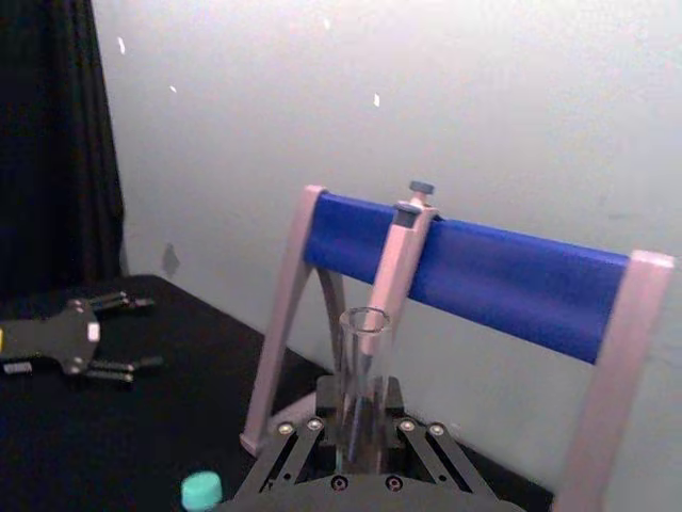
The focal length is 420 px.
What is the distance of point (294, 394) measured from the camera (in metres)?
0.534

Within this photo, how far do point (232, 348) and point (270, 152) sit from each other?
0.294 metres

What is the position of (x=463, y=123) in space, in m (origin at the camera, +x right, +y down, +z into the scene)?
(0.121, -0.129, 0.407)

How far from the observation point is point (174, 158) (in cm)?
76.1

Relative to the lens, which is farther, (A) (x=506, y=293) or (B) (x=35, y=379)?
(B) (x=35, y=379)

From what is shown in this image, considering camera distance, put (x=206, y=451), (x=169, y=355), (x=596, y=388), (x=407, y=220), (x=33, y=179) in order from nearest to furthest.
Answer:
1. (x=596, y=388)
2. (x=407, y=220)
3. (x=206, y=451)
4. (x=169, y=355)
5. (x=33, y=179)

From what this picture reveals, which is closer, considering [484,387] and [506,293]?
[506,293]

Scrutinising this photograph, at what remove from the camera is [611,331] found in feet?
0.791

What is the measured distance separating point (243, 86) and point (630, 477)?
63.6 cm

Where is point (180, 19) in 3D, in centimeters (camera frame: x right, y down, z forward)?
(-25.4, -38.1, 67.0)

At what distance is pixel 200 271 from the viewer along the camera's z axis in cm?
77.6

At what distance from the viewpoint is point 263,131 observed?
59.4 cm

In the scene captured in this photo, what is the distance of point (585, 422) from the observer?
24.7 centimetres

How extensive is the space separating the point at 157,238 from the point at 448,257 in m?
0.711

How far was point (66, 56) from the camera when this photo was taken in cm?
82.5

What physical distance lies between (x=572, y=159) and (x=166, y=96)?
66.3cm

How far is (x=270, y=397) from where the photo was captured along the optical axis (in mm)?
425

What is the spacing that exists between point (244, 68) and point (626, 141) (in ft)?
1.583

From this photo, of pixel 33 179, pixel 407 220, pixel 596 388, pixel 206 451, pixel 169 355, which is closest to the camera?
pixel 596 388

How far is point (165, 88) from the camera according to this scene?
0.734 metres

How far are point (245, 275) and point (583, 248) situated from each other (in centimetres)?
52.8

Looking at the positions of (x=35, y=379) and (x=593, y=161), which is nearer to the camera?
(x=593, y=161)

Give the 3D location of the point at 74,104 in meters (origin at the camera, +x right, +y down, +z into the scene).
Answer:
(-0.533, -0.307, 0.838)
